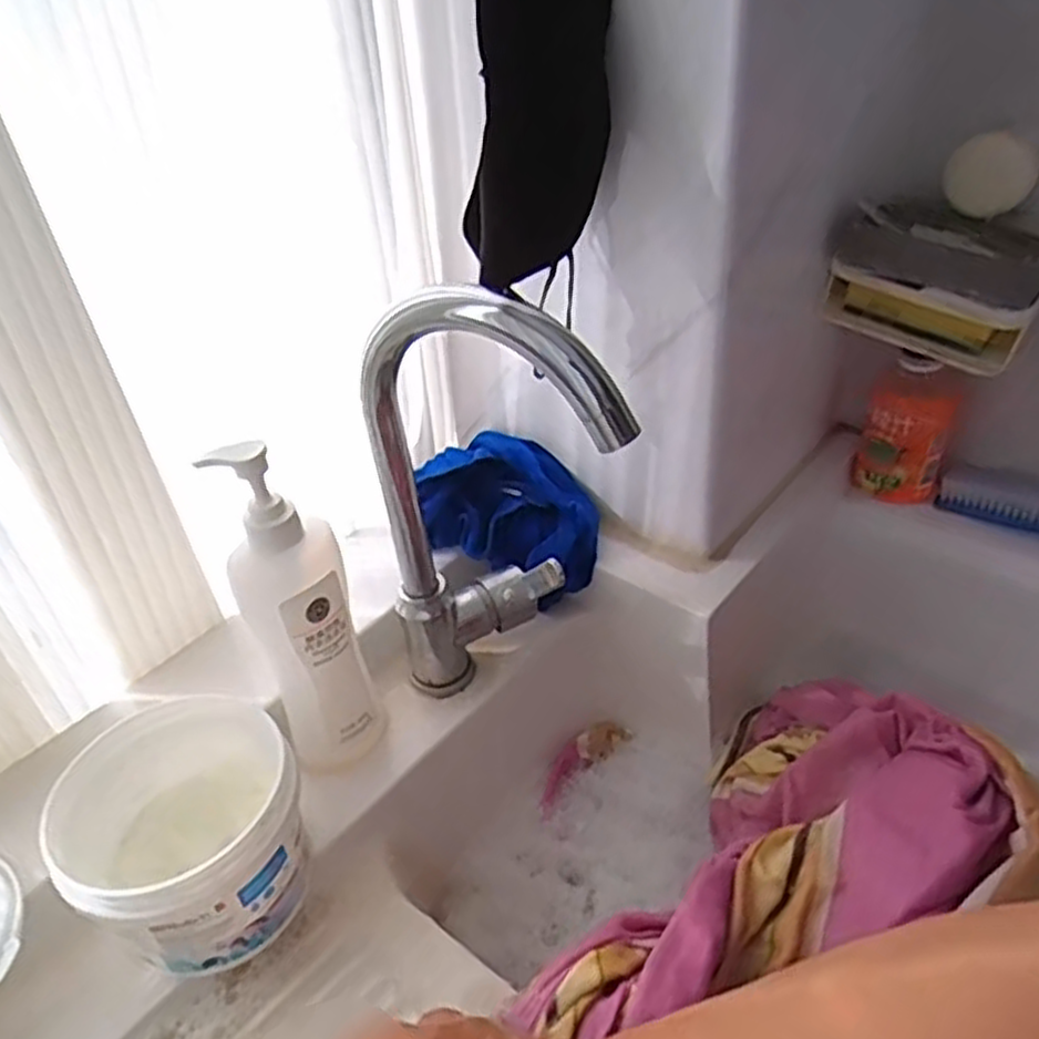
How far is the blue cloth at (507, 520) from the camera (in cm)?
68.5
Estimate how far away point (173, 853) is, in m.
0.437
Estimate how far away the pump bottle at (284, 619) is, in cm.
52.3
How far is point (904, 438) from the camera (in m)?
0.690
